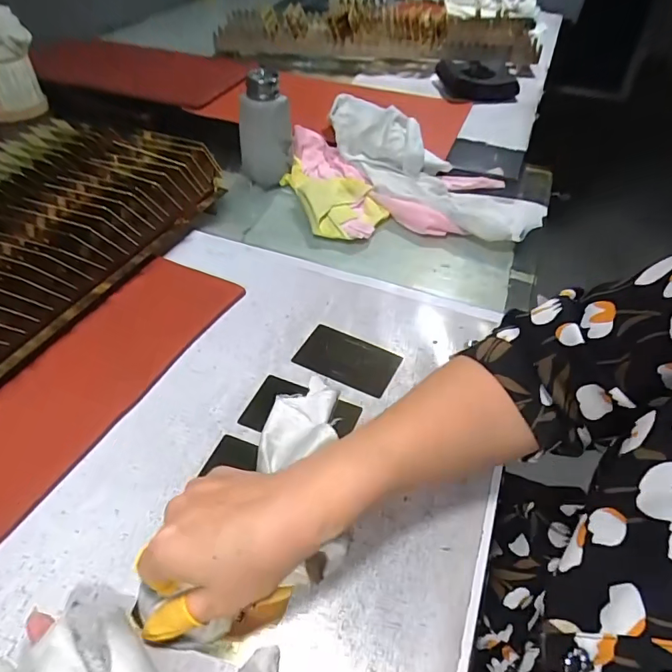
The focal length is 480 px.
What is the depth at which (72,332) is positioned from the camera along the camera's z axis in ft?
1.390

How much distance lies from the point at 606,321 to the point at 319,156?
0.502 m

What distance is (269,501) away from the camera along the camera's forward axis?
253 mm

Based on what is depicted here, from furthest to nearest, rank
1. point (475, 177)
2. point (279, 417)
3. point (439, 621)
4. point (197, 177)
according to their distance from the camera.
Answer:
point (475, 177), point (197, 177), point (279, 417), point (439, 621)

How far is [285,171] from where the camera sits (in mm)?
640

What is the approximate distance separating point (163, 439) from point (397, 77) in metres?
0.748

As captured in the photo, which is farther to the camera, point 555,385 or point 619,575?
point 555,385

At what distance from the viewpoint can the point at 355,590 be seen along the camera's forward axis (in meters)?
0.291

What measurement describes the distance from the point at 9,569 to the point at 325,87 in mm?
831

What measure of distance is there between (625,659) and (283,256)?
438 millimetres

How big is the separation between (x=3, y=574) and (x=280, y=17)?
980mm

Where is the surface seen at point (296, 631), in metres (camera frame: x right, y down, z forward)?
(-0.023, 0.168, 0.274)

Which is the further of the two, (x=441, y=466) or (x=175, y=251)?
(x=175, y=251)

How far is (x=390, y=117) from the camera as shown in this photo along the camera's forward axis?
651 millimetres

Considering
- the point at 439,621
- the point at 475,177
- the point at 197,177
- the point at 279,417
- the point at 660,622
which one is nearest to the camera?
the point at 660,622

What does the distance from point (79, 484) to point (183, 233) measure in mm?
301

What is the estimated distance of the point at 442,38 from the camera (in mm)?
817

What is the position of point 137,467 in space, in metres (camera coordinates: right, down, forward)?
(-0.142, 0.094, 0.343)

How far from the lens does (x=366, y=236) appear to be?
21.71 inches

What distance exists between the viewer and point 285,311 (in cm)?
45.8

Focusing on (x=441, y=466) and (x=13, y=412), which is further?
(x=13, y=412)

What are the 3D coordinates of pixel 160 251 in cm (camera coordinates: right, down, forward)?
(-18.7, -9.0, 51.2)

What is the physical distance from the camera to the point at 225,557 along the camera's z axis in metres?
0.239
